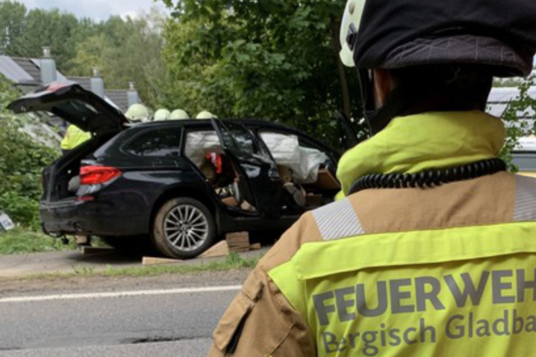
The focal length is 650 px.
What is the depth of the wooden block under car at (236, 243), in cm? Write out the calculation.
Edges: (225, 240), (249, 240)
Physical span ≈ 29.9 cm
Span in pixels = 249 − 225 = 24 px
Depth = focal length × physical span ÷ span in pixels = 650 × 29.9 ÷ 24 = 809.8 cm
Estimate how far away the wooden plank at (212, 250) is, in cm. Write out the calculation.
Edges: (196, 257), (229, 248)
Physical span ≈ 40.6 cm
Span in pixels = √((229 − 196)² + (257 − 248)²) = 34 px
Depth = focal length × physical span ÷ span in pixels = 650 × 40.6 ÷ 34 = 776.2 cm
